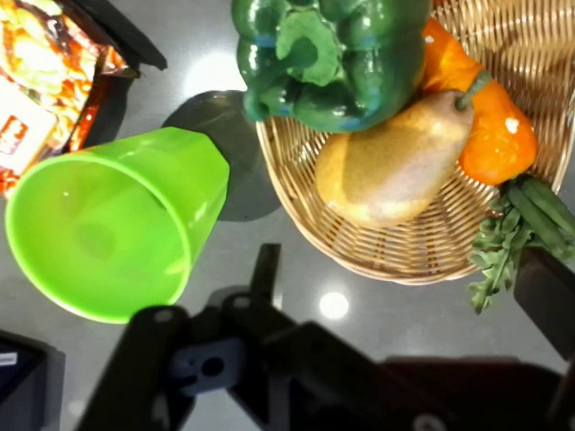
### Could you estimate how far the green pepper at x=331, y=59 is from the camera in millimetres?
approx. 170 millimeters

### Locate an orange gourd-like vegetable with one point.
x=490, y=131

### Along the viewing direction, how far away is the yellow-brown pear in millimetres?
approx. 206 millimeters

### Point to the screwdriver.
no screwdriver in view

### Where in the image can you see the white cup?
not in this picture

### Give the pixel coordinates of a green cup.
x=200, y=172

